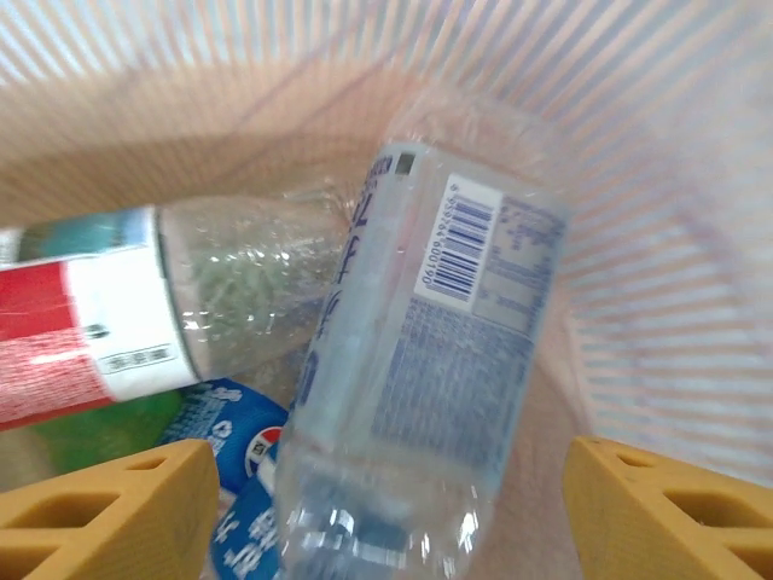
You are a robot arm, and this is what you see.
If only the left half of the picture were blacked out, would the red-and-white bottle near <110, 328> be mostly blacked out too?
Yes
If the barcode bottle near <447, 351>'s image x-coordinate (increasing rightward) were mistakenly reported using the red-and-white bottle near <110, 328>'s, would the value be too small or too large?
Too small
